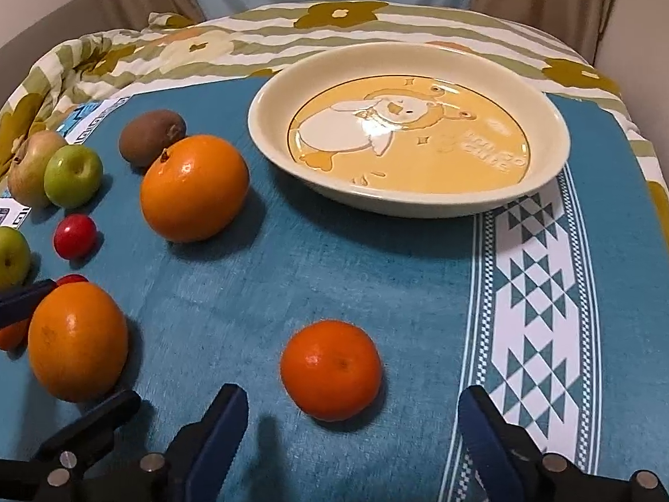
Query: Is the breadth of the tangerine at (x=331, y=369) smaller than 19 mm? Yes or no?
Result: no
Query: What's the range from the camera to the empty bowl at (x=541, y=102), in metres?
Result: around 0.187 m
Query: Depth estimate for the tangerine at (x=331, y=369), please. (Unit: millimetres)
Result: around 116 mm
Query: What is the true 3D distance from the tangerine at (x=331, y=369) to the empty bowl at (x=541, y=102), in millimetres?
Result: around 222 mm
